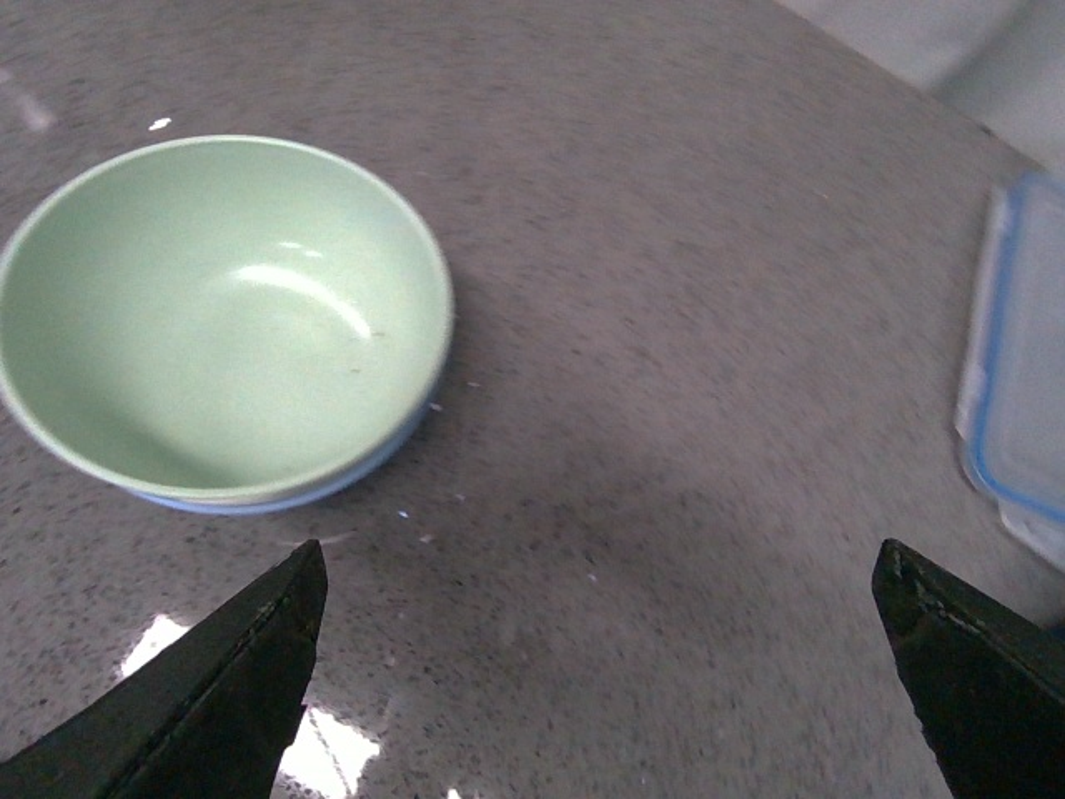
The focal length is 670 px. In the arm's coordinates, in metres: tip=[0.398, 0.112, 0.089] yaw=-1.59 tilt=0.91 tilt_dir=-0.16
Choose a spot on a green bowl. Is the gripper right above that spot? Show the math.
Green bowl: pixel (218, 317)
Going straight down, the gripper lands at: (472, 621)
Offset right in the image ~ -0.108 m
Offset up in the image ~ 0.112 m
Image right, in the arm's axes = (cos(yaw), sin(yaw)) = (cos(-1.59), sin(-1.59)) = (-0.019, -1.000)
Image up, in the arm's axes = (-sin(yaw), cos(yaw)) = (1.000, -0.019)
Move = offset right * image right + offset up * image up = -0.108 * (-0.019, -1.000) + 0.112 * (1.000, -0.019) = (0.114, 0.106) m
Goal = tip + move = (0.398, 0.112) + (0.114, 0.106) = (0.512, 0.218) m
Length of the move = sqrt(0.114**2 + 0.106**2) = 0.156 m
Lined up (within 0.02 m)? 0.156 >= 0.02, so no
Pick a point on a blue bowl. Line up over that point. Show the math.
Blue bowl: pixel (325, 488)
Going straight down, the gripper lands at: (472, 621)
Offset right in the image ~ -0.053 m
Offset up in the image ~ 0.035 m
Image right, in the arm's axes = (cos(yaw), sin(yaw)) = (cos(-1.59), sin(-1.59)) = (-0.019, -1.000)
Image up, in the arm's axes = (-sin(yaw), cos(yaw)) = (1.000, -0.019)
Move = offset right * image right + offset up * image up = -0.053 * (-0.019, -1.000) + 0.035 * (1.000, -0.019) = (0.036, 0.052) m
Goal = tip + move = (0.398, 0.112) + (0.036, 0.052) = (0.434, 0.164) m
Length of the move = sqrt(0.036**2 + 0.052**2) = 0.063 m
Lined up before moving (within 0.02 m)? 0.063 >= 0.02, so no
